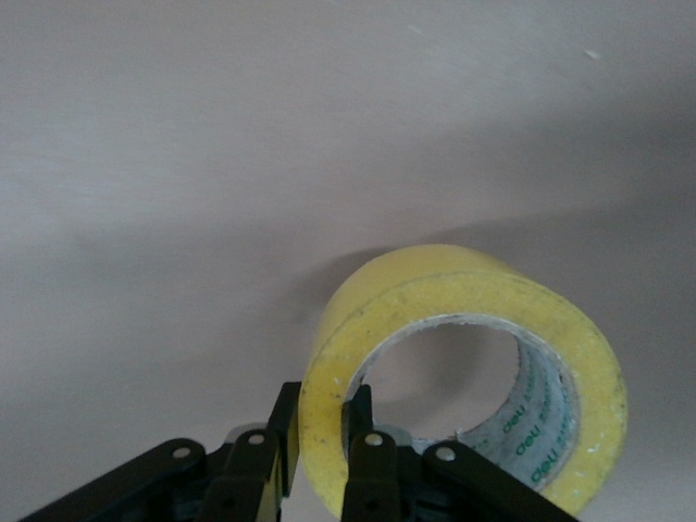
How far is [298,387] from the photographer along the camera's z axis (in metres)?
0.157

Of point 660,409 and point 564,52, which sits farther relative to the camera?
point 660,409

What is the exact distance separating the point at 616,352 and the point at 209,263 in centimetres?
24.0

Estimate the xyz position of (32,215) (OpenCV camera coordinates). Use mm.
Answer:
(-168, -26, 220)

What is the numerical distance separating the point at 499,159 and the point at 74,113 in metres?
0.216

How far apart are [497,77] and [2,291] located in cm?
28.6

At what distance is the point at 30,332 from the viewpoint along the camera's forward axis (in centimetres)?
23.5

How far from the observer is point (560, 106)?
21.3cm

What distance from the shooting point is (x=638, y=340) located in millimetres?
246

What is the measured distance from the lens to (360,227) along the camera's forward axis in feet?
0.740

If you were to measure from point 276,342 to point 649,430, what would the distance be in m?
0.238

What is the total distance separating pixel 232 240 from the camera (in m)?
0.226

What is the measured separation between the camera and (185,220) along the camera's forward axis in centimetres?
22.3

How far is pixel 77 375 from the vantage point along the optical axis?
0.242m

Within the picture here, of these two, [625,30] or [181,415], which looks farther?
[181,415]

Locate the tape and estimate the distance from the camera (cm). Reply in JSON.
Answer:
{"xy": [435, 273], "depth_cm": 13.2}

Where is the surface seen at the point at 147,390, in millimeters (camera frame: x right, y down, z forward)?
(-120, 74, 246)

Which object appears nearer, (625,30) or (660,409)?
(625,30)
